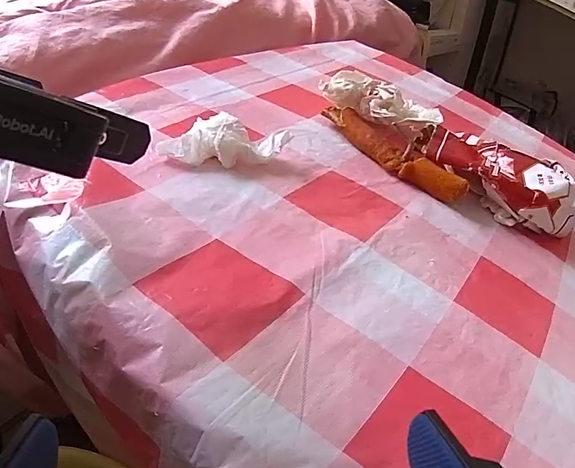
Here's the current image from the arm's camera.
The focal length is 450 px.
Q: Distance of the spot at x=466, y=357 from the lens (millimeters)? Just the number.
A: 189
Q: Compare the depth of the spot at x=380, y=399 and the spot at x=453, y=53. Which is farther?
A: spot at x=453, y=53
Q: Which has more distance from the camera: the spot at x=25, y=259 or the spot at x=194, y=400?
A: spot at x=25, y=259
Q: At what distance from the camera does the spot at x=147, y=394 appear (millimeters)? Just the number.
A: 154
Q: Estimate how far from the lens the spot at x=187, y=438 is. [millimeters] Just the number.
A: 144
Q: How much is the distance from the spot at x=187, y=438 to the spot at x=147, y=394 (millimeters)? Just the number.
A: 24
